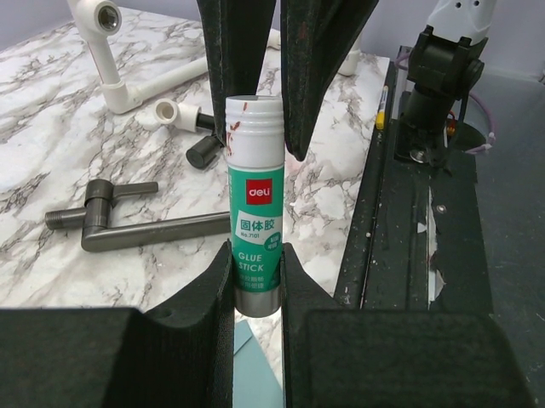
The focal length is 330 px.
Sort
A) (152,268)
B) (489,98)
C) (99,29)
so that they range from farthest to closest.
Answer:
(489,98) > (99,29) > (152,268)

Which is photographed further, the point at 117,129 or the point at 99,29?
the point at 117,129

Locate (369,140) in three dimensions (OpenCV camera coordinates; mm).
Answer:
(143, -103, 508)

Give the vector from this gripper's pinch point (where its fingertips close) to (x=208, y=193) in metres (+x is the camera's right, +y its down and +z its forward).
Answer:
(-0.076, -0.037, 0.261)

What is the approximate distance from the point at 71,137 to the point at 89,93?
0.124 m

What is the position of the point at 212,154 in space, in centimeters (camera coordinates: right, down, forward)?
(-8.2, -7.1, 43.7)

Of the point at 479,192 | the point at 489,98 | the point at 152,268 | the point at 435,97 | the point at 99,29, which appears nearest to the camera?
the point at 152,268

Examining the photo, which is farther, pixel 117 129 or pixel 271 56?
pixel 271 56

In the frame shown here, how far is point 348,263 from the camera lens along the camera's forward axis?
14.07 inches

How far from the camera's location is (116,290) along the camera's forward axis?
1.040ft

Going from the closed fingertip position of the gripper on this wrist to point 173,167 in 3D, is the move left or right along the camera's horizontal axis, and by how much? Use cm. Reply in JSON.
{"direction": "left", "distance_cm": 12.7}

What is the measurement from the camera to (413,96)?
0.497m

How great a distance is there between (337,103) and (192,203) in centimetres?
32.3

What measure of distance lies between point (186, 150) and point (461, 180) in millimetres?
380

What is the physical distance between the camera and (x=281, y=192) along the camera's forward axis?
4.64 inches

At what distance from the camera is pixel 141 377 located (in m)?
0.032

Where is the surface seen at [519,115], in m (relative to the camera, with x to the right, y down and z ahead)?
(0.430, -0.164, 0.580)

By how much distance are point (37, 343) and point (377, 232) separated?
38.5 cm

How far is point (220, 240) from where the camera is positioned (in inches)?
14.33

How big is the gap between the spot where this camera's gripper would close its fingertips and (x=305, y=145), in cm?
5.4

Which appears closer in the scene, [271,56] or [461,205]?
[461,205]

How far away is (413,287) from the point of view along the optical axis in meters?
0.339

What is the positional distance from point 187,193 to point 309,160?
0.172m

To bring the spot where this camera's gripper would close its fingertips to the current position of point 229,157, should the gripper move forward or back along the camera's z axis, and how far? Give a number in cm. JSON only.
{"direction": "back", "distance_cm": 3.7}

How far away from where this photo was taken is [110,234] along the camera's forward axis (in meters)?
0.330

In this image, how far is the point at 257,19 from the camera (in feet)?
0.387

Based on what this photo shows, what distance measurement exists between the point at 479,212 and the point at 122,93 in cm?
51.6
